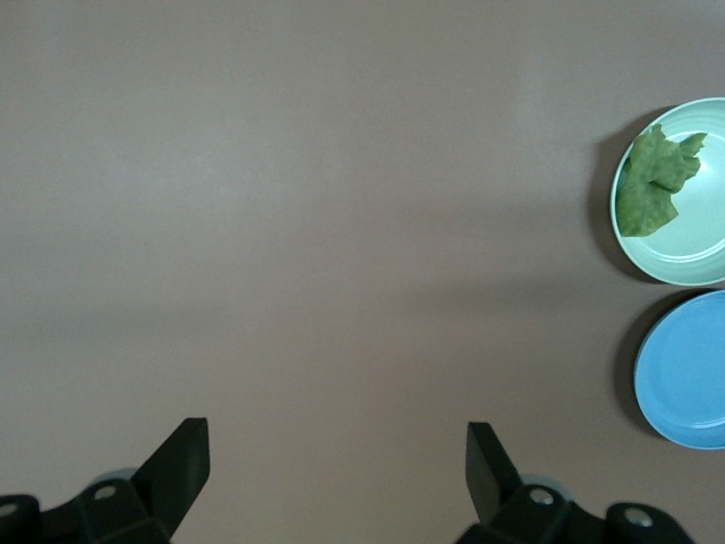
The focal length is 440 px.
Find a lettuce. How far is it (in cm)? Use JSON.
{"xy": [658, 169], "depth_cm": 45.6}
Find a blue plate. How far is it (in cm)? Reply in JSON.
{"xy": [681, 359], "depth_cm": 51.7}
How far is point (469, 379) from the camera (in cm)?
52.9
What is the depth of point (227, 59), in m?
0.462
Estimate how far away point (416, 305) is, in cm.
51.2
